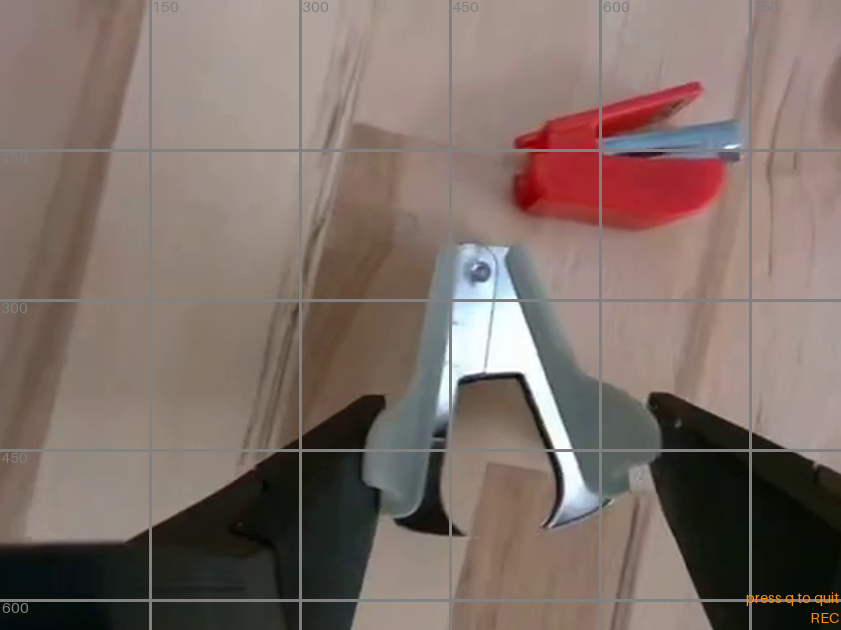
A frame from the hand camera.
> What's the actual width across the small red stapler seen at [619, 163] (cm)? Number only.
2.6
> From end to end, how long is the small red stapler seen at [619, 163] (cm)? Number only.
4.8
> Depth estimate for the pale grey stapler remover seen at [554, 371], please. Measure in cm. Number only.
9.7
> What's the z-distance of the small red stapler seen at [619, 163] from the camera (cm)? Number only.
10.9
